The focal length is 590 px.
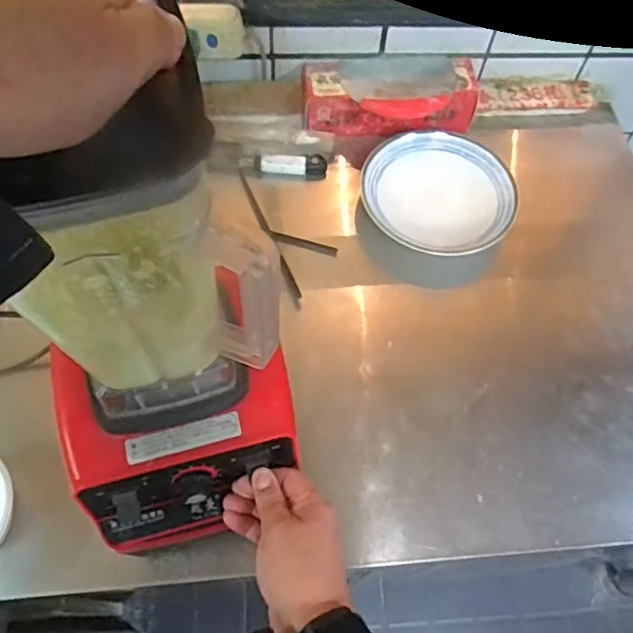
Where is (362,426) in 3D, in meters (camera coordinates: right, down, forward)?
(0.050, 0.120, 0.641)

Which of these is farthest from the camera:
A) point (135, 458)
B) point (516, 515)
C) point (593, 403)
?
point (593, 403)

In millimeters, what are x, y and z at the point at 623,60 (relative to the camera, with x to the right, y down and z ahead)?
(437, -363, 834)

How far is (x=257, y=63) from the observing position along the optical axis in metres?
0.823

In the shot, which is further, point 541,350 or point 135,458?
point 541,350

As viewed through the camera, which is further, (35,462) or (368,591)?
(368,591)

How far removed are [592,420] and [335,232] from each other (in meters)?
0.500

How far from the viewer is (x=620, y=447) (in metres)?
0.651

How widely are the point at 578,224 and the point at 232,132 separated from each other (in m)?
0.487

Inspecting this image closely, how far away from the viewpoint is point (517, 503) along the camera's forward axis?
61.3 centimetres

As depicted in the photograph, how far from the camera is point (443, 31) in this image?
2.571 ft

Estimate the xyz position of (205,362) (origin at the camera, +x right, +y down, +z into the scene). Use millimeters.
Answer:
(-81, 34, 430)

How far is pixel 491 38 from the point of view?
2.599 feet

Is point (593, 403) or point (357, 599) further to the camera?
point (357, 599)

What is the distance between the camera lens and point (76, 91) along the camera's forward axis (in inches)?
7.60

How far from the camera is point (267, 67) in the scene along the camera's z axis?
2.625ft

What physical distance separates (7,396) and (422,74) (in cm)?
65.7

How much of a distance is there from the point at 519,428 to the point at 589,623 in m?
0.863

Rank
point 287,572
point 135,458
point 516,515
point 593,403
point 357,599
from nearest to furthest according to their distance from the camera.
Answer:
point 287,572
point 135,458
point 516,515
point 593,403
point 357,599

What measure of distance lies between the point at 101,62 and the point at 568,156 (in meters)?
0.771

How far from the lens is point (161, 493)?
1.596 feet

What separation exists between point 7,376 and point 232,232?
0.494 meters

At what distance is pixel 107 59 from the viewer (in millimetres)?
197
